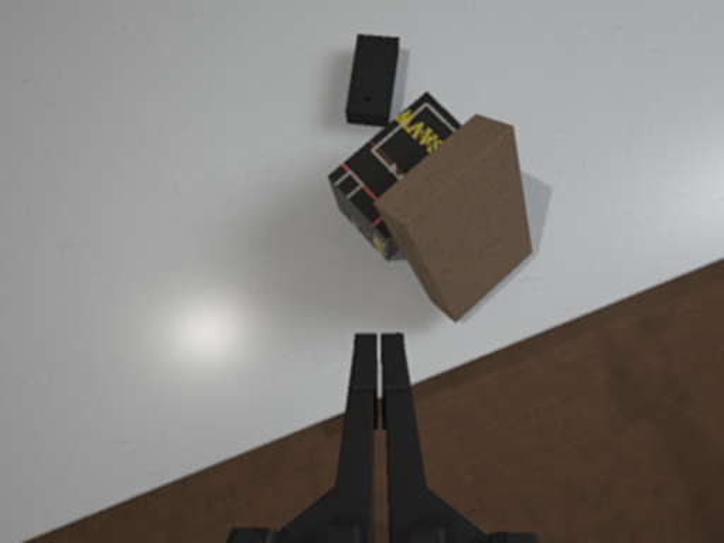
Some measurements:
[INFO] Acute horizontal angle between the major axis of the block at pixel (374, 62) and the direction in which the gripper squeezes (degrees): 82°
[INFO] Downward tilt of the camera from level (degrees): 81°
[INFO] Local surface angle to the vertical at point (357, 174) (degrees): 90°
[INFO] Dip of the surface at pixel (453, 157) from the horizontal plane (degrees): 34°
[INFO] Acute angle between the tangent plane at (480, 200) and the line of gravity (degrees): 34°
